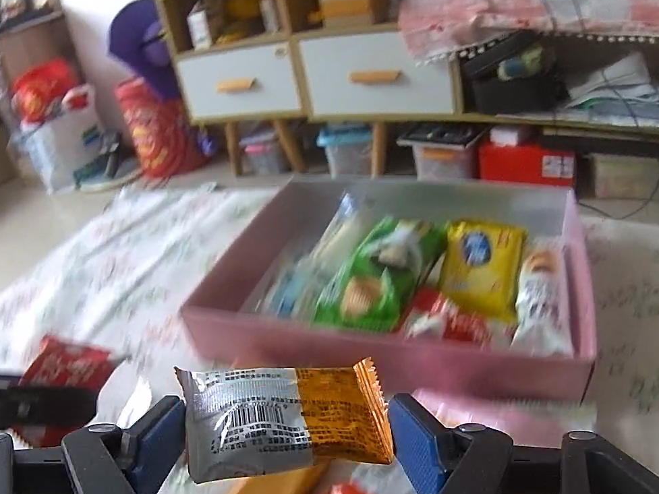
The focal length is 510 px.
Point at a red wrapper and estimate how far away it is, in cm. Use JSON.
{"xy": [64, 364], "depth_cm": 21.9}
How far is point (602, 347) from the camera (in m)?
0.280
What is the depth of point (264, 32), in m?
1.280
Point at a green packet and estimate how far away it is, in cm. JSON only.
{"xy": [371, 290], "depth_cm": 31.4}
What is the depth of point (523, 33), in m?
0.873
